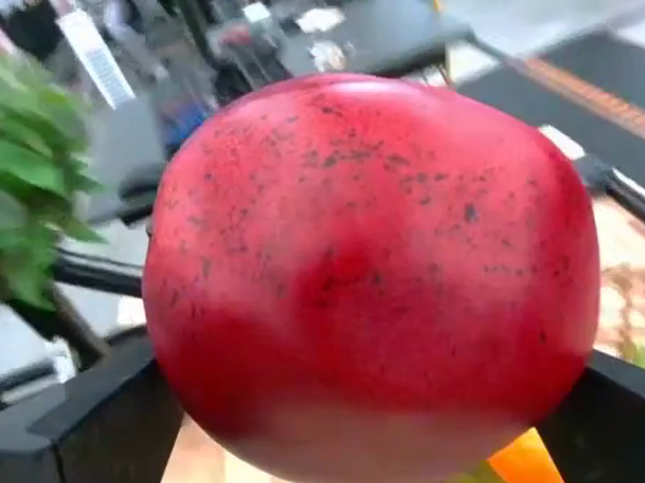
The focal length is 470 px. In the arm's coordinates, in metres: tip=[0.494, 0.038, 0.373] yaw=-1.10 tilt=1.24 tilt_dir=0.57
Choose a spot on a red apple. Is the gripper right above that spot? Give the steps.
Red apple: at (377, 273)
Spot straight below the gripper: (359, 340)
Offset right in the image ≈ 0.010 m
Offset up in the image ≈ -0.024 m (measured in the arm's xy plane; from this camera angle, the point appears above the landing spot)
Image right, in the arm's axes = (cos(yaw), sin(yaw)) = (cos(-1.10), sin(-1.10)) = (0.454, -0.891)
Image up, in the arm's axes = (-sin(yaw), cos(yaw)) = (0.891, 0.454)
Move = offset right × image right + offset up × image up = 0.010 × (0.454, -0.891) + (-0.024) × (0.891, 0.454) = (-0.017, -0.020) m
Target = tip + move = (0.494, 0.038) + (-0.017, -0.020) = (0.477, 0.018) m
Distance to move = √((-0.017)² + (-0.020)²) = 0.026 m
Lined up (within 0.02 m)? 0.026 ≥ 0.02, so no
